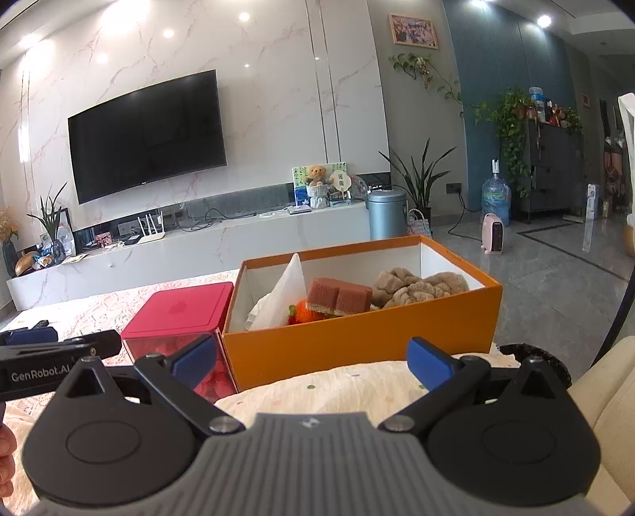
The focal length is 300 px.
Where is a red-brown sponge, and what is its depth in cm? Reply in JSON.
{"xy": [329, 296], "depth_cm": 32.6}
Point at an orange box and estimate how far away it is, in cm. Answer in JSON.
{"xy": [459, 323], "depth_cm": 27.2}
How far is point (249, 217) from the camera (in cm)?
195.1
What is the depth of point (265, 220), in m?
1.83
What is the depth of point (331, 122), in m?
1.90
